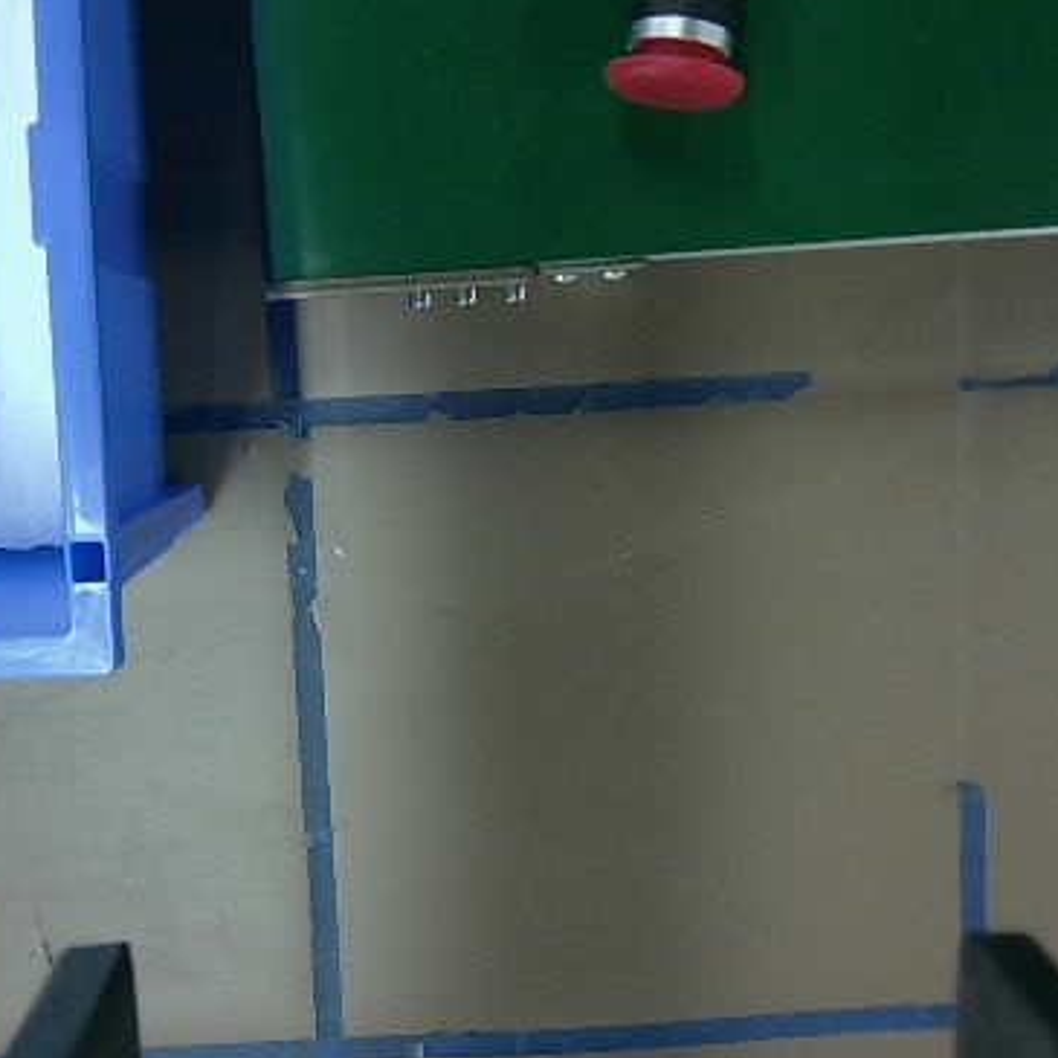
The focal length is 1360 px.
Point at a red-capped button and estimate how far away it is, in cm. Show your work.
Pixel: (676, 76)
Edge pixels: (607, 67), (742, 82)
Span in the image = sqrt((742 - 607)^2 + (82 - 67)^2) = 136 px
Actual span: about 3.9 cm
Depth = focal length * actual span / span in the image = 1360 * 3.9 / 136 = 39.0 cm
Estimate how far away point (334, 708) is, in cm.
49.5
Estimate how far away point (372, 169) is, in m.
0.405
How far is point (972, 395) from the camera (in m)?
0.481
